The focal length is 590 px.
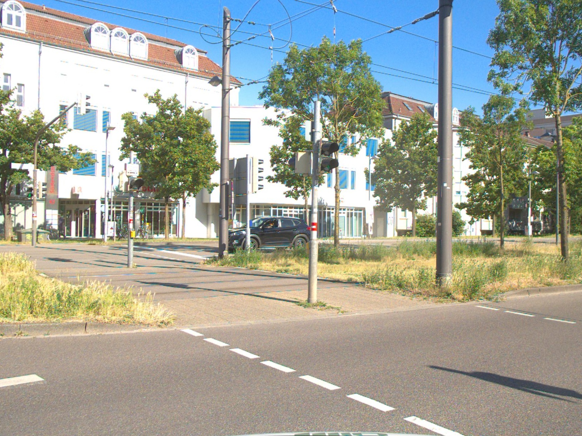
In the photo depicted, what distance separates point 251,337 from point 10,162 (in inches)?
1208

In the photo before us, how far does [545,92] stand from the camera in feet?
50.1

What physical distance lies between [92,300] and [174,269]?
906cm

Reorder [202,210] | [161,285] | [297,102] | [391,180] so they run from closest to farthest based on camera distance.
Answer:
[161,285], [297,102], [391,180], [202,210]

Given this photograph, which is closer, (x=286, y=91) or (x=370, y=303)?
(x=370, y=303)

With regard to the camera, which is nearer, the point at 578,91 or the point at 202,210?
the point at 578,91

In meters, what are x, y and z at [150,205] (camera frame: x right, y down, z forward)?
(-11.72, -0.96, 49.55)

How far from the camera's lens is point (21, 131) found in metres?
35.5

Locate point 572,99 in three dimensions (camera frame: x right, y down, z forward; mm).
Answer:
(8238, -3322, 16918)

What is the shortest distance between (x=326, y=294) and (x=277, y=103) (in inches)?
462

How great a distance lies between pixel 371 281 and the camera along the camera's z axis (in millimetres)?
13159

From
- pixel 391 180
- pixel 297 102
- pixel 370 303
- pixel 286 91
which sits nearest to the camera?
pixel 370 303

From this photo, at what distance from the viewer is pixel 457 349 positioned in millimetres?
7156

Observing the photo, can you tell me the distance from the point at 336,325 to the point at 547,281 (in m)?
6.87

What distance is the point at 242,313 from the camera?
9397 mm

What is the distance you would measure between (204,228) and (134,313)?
4427 cm

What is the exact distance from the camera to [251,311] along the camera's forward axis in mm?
9575

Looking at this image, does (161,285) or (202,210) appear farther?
(202,210)

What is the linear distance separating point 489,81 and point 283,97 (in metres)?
8.78

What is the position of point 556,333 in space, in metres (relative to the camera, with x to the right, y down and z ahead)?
(3.74, 1.56, 8.17)

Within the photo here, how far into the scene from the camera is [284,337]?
7569 mm

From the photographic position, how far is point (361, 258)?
21050mm

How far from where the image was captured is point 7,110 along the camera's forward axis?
34.7 metres
